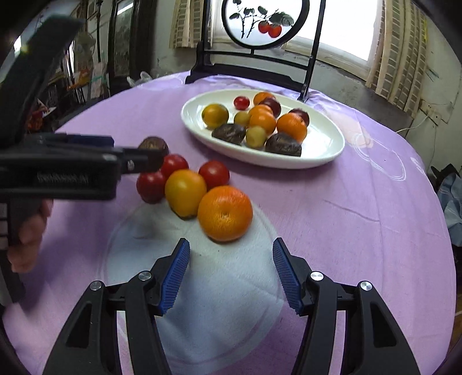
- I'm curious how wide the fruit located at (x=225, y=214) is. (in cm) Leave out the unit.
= 4.2
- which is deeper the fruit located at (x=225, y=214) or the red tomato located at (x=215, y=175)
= red tomato
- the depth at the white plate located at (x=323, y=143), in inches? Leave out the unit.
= 9.7
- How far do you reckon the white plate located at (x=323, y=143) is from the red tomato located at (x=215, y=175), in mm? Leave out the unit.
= 190
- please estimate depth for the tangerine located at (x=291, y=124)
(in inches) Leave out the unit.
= 8.4
